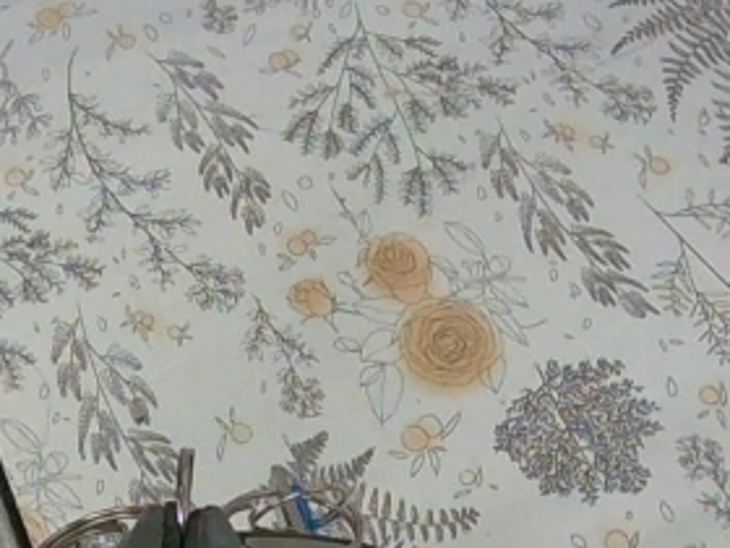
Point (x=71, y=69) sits 478 mm from the camera.
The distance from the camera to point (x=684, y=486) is 394 mm.
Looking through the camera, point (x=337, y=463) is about 388 mm away.
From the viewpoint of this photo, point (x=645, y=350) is 423 mm away.
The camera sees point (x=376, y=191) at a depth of 453 mm.
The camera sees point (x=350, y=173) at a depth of 457 mm.
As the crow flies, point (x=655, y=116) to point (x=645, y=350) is 117 mm.
